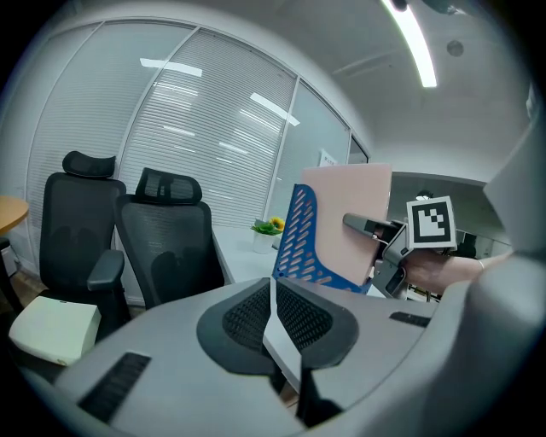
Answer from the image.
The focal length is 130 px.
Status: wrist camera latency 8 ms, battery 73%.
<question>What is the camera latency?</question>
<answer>8 ms</answer>
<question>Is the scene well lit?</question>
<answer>Yes, the room is brightly lit, though the corners of the picture are dark.</answer>
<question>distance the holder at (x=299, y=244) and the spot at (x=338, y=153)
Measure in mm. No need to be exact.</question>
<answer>I'd say 1641mm.</answer>
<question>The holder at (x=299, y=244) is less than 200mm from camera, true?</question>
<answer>No</answer>
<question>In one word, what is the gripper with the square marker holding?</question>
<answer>Folder</answer>
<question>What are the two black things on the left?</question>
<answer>They are office chairs with headrests.</answer>
